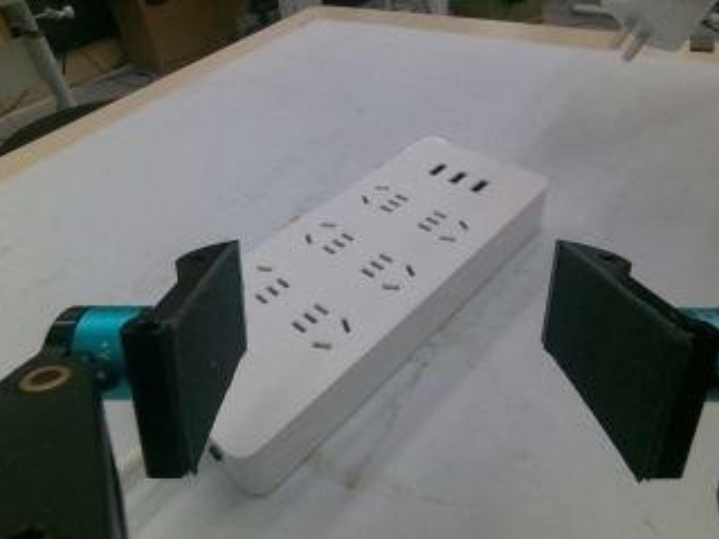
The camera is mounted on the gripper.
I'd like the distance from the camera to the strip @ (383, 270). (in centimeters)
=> 22.5 centimeters, roughly.
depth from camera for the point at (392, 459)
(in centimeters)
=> The camera is 18.9 centimeters from the point at (392, 459).
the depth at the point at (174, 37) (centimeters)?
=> Close to 247.9 centimeters.
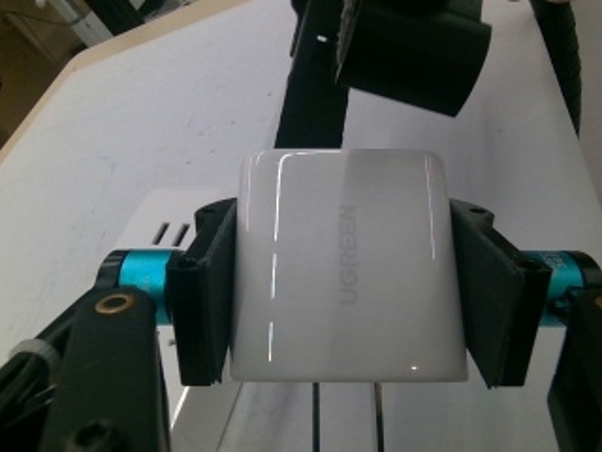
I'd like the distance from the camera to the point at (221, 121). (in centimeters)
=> 30.3 centimeters, roughly.
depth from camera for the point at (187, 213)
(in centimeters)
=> The camera is 20.4 centimeters from the point at (187, 213).
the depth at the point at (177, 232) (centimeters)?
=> Close to 19.9 centimeters.
